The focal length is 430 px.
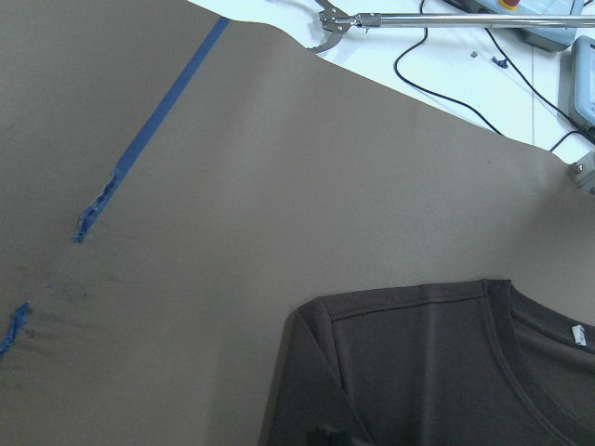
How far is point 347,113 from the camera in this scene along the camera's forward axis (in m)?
0.39

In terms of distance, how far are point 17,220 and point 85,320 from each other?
8.0cm

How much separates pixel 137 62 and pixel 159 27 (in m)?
0.05

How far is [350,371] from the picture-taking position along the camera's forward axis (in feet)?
0.91

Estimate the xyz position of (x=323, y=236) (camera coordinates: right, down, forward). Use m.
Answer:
(0.019, 0.008, 0.320)

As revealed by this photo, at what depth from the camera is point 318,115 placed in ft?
1.24

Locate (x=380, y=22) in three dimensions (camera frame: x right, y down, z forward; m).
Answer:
(0.114, -0.281, 0.598)

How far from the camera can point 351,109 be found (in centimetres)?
39.2

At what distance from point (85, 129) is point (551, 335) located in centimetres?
38.0

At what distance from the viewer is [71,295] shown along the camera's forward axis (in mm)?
257

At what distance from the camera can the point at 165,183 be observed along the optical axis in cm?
30.9

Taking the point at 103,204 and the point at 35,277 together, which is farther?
the point at 103,204

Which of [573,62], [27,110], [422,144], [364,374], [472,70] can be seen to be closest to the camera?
[364,374]

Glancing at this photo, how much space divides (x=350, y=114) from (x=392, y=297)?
17.2 centimetres

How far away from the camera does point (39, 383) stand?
0.23 meters

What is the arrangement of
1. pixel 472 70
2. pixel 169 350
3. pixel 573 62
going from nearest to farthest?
1. pixel 169 350
2. pixel 472 70
3. pixel 573 62

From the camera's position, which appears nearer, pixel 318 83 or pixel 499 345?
pixel 499 345

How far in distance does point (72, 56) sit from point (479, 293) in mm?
369

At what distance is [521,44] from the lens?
0.72 meters

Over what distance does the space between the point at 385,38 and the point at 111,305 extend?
54.8 cm

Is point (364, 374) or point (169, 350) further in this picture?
point (364, 374)

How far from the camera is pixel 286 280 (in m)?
0.30

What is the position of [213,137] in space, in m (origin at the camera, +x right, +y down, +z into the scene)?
(-0.066, -0.069, 0.339)
